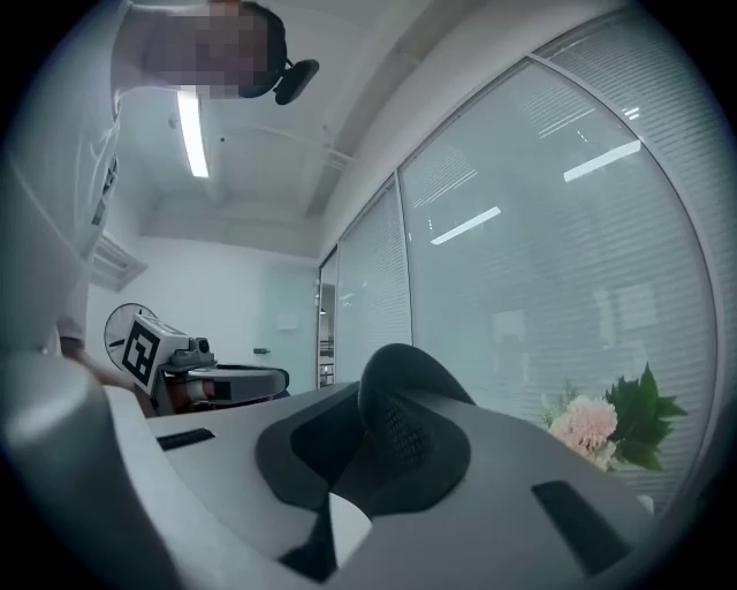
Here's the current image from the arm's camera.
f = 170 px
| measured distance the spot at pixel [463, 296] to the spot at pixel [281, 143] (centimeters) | 264 |
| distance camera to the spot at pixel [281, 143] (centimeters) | 166 |
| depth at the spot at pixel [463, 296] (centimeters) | 62 |
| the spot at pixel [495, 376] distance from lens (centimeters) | 47 |
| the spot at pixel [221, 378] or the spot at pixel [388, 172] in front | spot at pixel [221, 378] |
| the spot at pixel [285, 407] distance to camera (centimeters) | 7 |
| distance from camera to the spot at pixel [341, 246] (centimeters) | 192 |
